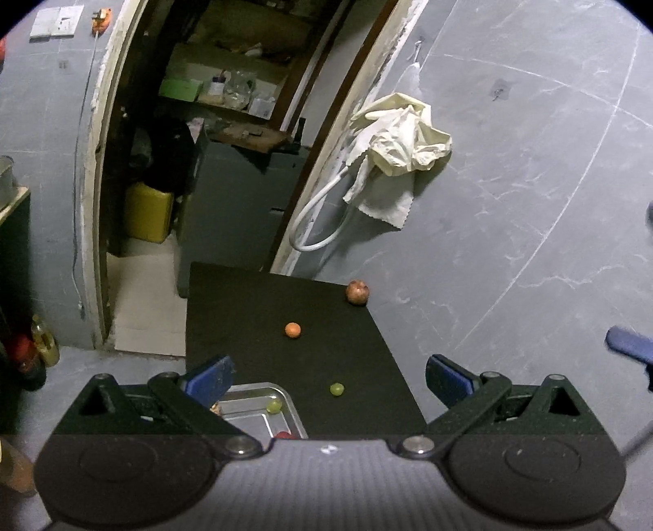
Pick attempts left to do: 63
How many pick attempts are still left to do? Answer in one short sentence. There are 63 pick attempts left to do.
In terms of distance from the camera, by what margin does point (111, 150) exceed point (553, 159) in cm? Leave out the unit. 31.1
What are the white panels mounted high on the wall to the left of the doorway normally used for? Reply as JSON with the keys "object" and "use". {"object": "electrical switch panels", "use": "controlling electrical power"}
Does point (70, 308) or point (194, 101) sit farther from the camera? point (194, 101)
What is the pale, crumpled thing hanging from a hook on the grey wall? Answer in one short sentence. It is a cream-coloured cloth.
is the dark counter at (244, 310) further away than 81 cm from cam No.
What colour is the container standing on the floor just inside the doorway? Yellow
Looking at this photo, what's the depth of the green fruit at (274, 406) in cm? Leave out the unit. 46.9
